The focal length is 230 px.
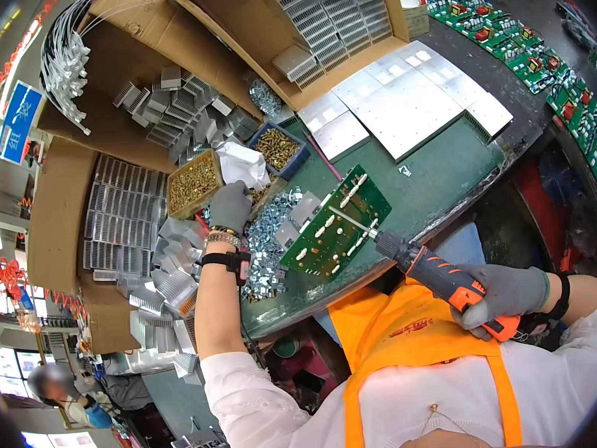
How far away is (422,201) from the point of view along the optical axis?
406 mm

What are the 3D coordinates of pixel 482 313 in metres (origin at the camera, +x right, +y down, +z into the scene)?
(0.184, 0.091, 0.160)

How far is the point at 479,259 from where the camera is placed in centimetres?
43.9

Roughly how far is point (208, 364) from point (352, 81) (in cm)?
65.9

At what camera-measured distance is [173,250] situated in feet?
1.73

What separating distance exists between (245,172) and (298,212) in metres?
0.22

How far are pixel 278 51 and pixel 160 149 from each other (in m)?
0.45

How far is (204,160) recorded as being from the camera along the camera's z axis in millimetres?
569

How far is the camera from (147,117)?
0.48 meters

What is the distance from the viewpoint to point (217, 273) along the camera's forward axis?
1.215 ft

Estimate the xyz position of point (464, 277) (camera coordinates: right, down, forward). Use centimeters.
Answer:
(18.7, 6.2, 20.5)

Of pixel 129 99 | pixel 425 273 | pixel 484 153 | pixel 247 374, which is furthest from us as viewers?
pixel 129 99

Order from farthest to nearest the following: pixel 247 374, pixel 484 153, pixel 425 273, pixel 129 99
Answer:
pixel 129 99, pixel 484 153, pixel 247 374, pixel 425 273

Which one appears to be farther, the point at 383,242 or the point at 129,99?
the point at 129,99

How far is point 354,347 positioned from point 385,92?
633mm

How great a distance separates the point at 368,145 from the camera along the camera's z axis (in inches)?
18.64

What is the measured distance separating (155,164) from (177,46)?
374mm

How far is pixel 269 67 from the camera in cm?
53.5

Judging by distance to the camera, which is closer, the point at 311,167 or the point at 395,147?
the point at 395,147

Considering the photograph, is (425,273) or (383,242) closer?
(425,273)

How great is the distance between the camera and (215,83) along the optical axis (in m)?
0.41

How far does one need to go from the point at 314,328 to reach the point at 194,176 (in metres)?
0.72

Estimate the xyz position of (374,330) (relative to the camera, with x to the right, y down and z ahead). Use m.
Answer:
(0.177, 0.250, 0.476)
